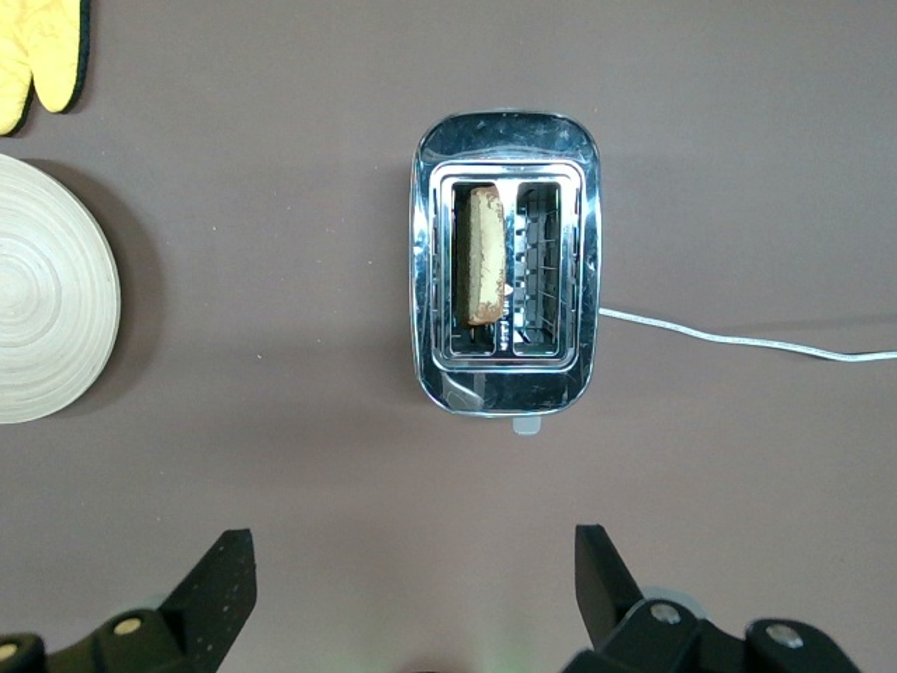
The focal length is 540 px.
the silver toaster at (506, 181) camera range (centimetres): 43.2
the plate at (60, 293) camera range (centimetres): 61.5
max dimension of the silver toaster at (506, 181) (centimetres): 24.6
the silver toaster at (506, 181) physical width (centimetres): 15.3
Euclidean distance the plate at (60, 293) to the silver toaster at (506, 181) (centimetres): 52.9
